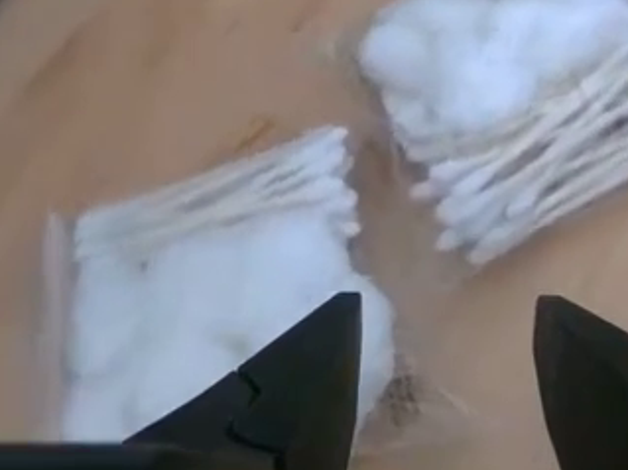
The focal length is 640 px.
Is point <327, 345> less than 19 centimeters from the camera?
Yes.
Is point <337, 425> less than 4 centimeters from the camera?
No.
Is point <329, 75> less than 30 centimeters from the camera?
Yes.
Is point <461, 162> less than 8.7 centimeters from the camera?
No.
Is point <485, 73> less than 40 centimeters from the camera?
Yes.
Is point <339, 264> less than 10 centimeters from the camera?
No.
